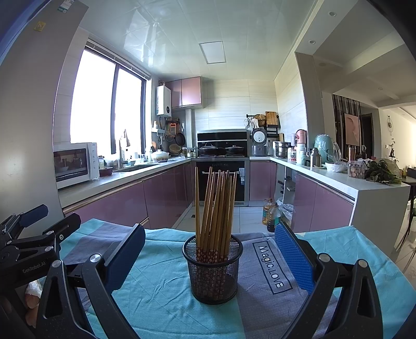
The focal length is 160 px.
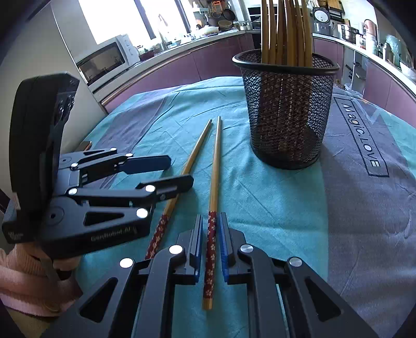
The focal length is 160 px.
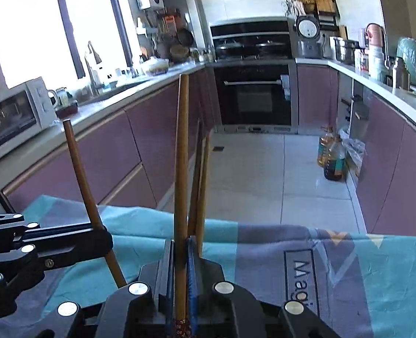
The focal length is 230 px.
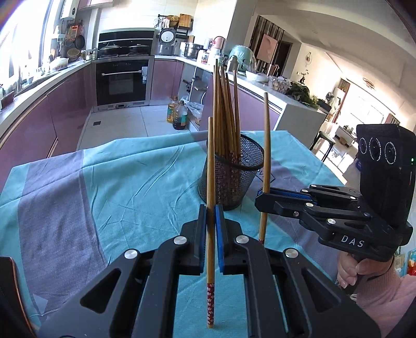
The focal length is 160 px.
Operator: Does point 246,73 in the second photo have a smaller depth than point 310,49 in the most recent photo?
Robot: yes
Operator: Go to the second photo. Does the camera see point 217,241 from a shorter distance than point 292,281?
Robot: no
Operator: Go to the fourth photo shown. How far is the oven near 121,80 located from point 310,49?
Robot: approx. 4.57 m
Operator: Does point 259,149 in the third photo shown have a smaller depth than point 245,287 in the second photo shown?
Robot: no
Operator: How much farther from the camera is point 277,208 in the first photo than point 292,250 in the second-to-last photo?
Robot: 1.37 m
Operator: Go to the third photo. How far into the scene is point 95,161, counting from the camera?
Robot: approx. 0.85 m
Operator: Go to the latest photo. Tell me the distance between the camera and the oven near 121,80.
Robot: approx. 1.62 m
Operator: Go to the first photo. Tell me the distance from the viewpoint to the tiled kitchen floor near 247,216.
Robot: approx. 2.03 m
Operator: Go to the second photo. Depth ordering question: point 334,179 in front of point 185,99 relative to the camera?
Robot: yes
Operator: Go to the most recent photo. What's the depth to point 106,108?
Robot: approx. 1.76 m
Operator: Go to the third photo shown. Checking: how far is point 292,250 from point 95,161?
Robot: approx. 0.84 m
